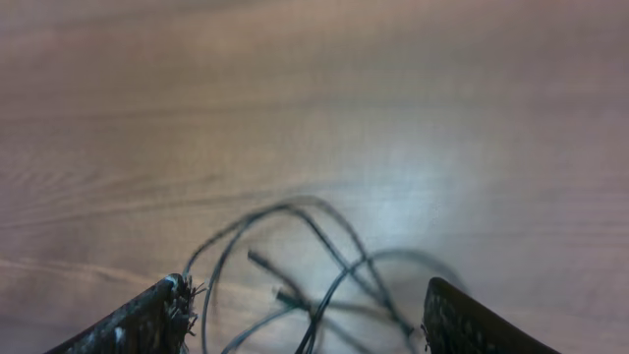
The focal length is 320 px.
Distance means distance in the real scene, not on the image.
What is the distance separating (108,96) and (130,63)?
58mm

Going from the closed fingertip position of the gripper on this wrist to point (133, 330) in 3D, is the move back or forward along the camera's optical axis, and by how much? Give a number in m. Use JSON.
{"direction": "back", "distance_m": 0.031}

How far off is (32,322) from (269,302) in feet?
1.06

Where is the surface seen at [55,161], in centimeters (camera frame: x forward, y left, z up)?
(45.7, 37.1, 1.9)

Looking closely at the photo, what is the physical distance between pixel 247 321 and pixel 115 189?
24.9 centimetres

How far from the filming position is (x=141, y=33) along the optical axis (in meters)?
0.47

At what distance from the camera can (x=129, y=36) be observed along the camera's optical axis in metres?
0.48

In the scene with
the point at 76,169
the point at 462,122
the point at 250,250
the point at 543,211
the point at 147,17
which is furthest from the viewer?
the point at 147,17

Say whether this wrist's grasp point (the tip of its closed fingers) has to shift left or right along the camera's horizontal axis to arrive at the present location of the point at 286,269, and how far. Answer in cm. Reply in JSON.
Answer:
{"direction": "left", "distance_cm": 2.7}

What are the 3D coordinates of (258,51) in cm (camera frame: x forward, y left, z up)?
(41.3, 6.9, 16.1)

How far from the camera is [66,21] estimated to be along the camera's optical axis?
522 mm

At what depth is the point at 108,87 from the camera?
0.47 metres

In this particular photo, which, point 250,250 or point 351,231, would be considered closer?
point 351,231

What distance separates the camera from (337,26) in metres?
0.39

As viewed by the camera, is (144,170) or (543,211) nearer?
(543,211)

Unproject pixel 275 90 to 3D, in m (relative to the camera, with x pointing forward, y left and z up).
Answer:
(0.393, 0.044, 0.104)

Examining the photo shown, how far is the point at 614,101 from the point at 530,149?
0.286 ft

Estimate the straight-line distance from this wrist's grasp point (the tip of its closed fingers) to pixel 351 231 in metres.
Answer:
0.24

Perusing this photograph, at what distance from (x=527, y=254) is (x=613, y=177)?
0.340ft

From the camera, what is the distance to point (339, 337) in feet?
1.02

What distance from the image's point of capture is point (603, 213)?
0.28m

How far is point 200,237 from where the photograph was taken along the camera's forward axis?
1.224ft

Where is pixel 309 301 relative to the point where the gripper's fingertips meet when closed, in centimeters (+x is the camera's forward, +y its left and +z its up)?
(23.2, 0.2, -9.5)

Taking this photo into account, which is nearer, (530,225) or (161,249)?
(530,225)

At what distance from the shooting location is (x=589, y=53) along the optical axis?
1.034 ft

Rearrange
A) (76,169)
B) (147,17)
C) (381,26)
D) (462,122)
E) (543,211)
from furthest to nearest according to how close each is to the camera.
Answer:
(147,17) → (76,169) → (381,26) → (462,122) → (543,211)

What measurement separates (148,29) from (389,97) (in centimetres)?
37.4
